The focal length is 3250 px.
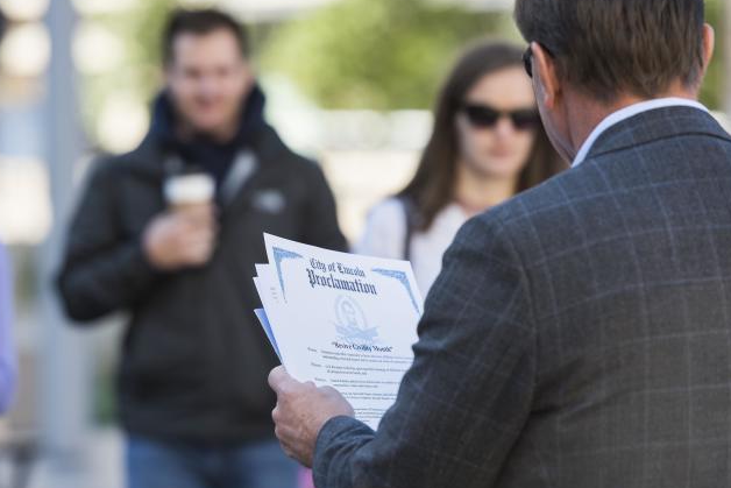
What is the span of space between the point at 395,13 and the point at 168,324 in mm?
58635

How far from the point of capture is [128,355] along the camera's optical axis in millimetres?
8910

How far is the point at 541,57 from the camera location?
14.3 feet

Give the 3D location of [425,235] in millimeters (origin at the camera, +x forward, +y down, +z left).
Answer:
(7802, -20, -144)

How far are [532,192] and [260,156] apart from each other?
4872mm

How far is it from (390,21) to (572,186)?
6331 cm

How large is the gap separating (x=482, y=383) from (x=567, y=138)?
55 cm

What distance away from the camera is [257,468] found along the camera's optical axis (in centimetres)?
861

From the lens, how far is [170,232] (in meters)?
8.58

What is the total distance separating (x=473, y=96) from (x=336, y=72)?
61777mm

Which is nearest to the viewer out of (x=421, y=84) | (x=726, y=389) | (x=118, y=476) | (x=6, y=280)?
(x=726, y=389)

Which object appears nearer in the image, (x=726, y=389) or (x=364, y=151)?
(x=726, y=389)

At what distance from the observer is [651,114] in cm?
429

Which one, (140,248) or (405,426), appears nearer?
(405,426)

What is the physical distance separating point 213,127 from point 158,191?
24cm

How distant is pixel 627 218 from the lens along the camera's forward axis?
13.5ft

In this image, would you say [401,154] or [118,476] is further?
[401,154]

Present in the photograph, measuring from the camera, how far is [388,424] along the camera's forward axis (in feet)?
14.0

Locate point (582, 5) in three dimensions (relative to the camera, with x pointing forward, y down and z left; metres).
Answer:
(4.20, -0.31, -0.28)

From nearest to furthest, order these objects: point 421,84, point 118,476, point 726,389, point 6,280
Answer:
1. point 726,389
2. point 6,280
3. point 118,476
4. point 421,84

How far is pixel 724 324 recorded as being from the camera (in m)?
4.10

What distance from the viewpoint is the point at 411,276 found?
5.22 m

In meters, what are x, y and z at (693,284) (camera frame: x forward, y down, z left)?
(4.08, 0.05, -0.41)
